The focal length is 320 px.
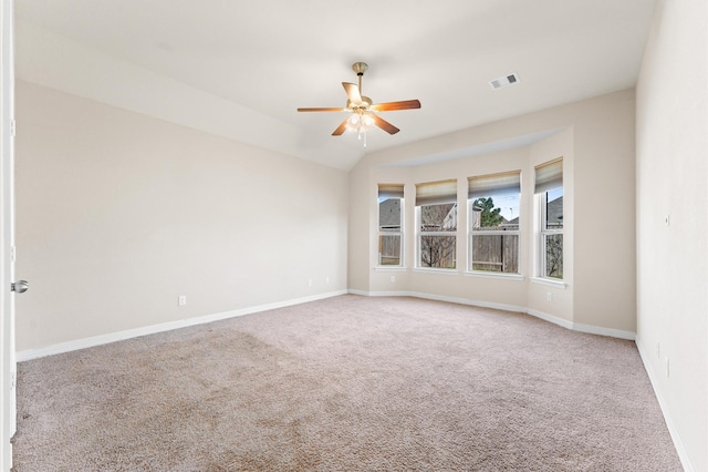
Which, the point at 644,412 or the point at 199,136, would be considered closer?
the point at 644,412

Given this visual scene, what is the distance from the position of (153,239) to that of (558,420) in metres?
4.32

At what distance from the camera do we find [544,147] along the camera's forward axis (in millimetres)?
4684

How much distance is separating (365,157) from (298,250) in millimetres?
2380

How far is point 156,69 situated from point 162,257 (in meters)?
2.14

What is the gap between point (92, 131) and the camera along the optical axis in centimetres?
340

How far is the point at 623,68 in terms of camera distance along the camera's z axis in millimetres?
3334

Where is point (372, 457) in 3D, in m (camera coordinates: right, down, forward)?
(0.10, 1.17, 1.69)

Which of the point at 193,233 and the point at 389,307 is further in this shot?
the point at 389,307

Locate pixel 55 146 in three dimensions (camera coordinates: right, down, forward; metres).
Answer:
(-2.96, -0.88, 3.17)

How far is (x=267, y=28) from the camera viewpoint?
2760 mm

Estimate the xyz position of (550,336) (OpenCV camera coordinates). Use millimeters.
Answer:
(2346, 1196, 3807)

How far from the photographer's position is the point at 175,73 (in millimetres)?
3510

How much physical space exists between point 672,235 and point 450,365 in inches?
73.9

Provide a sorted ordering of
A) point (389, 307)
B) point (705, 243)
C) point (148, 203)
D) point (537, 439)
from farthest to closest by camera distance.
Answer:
1. point (389, 307)
2. point (148, 203)
3. point (537, 439)
4. point (705, 243)

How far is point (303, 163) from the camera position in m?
5.78

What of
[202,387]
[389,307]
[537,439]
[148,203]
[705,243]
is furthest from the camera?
[389,307]

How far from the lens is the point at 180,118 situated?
13.3ft

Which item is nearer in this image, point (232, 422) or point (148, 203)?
point (232, 422)

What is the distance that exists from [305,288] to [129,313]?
8.92 feet

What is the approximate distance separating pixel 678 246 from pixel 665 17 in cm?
161

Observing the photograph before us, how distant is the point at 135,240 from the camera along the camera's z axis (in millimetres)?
3723

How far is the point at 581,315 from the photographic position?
4.05 meters
